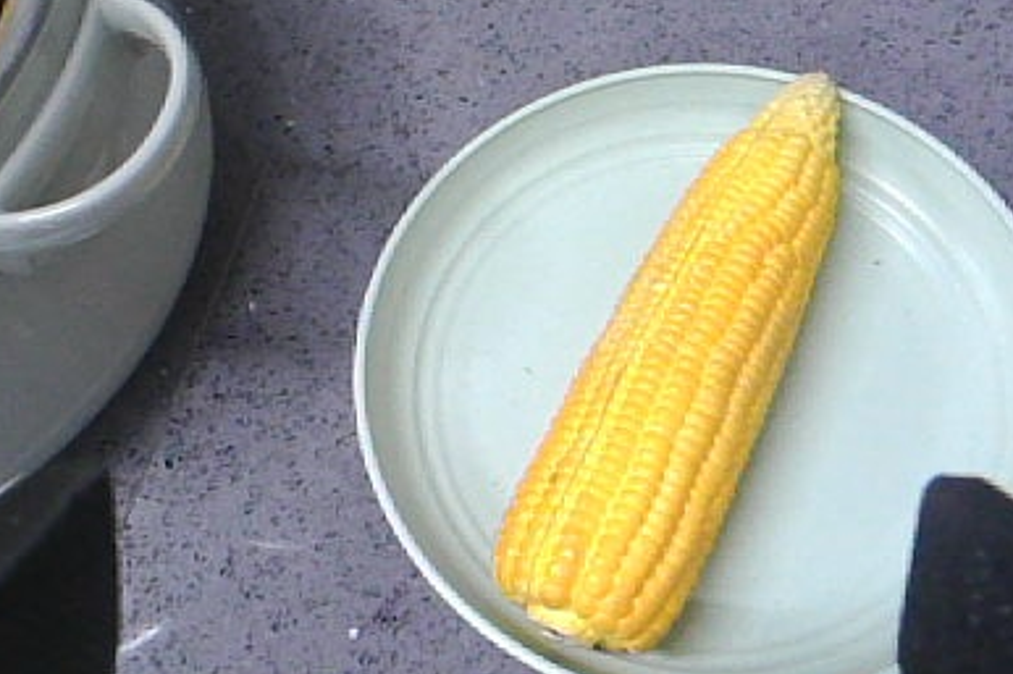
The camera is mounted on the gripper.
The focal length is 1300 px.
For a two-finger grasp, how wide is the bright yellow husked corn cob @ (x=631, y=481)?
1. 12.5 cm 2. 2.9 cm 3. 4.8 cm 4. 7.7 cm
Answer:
3
